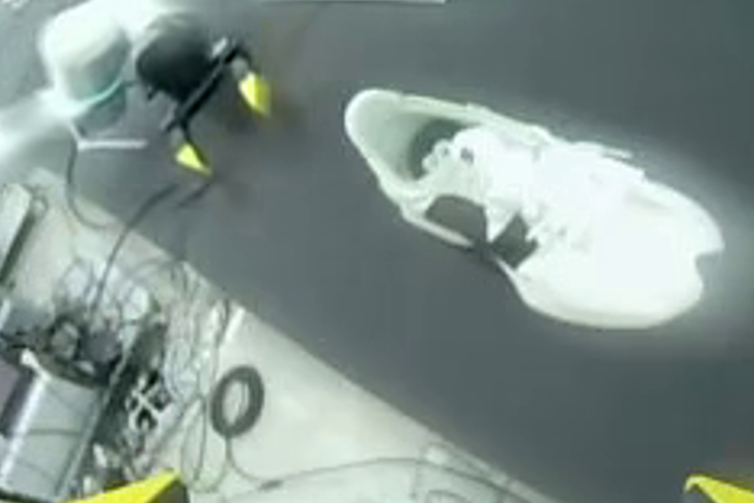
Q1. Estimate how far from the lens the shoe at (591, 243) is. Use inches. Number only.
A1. 15.9

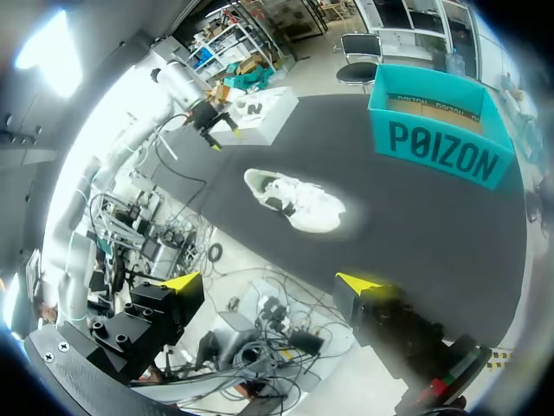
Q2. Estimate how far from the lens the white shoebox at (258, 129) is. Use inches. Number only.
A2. 24.9

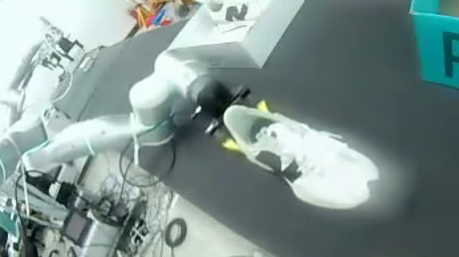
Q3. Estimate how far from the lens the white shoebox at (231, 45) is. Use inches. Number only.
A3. 25.8

